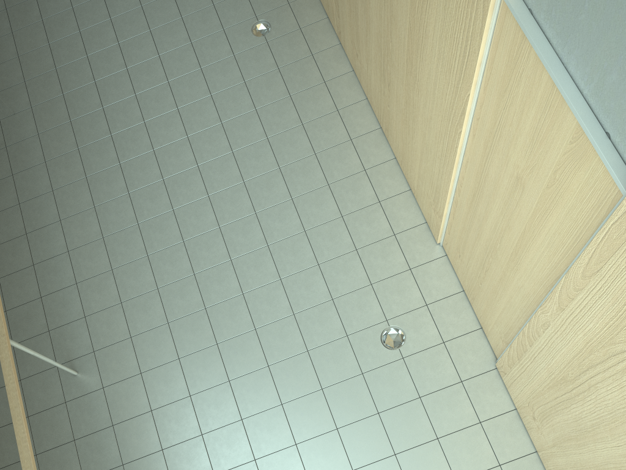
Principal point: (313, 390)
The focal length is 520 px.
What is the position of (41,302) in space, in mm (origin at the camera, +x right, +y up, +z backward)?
(-2272, 737, -4353)

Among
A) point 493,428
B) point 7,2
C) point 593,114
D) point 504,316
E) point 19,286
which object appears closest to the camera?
point 593,114

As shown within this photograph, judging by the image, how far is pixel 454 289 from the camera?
3949mm

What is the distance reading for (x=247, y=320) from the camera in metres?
4.09

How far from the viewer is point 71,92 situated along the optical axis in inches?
191

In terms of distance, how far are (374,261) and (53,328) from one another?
2676mm

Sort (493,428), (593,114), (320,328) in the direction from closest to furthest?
(593,114) → (493,428) → (320,328)

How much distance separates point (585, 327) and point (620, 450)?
0.63 m

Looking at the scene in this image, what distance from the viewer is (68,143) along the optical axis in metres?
4.71

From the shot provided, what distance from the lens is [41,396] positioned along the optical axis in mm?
4150

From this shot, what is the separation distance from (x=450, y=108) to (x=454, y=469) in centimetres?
226

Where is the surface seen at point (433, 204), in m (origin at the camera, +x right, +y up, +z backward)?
(0.88, 1.35, -3.77)

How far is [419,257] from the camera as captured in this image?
405 centimetres

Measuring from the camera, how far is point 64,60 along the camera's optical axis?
495 cm

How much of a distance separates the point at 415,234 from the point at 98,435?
293 centimetres

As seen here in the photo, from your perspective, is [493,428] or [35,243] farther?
[35,243]

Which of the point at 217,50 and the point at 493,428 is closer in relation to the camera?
the point at 493,428

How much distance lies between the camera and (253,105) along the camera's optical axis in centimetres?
457

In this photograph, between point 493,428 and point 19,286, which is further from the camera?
point 19,286

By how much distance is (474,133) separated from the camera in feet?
9.18

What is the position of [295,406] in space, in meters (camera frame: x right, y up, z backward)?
(-0.13, -0.12, -3.88)

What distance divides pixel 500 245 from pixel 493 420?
1.27 metres

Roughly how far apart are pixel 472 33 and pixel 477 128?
464mm
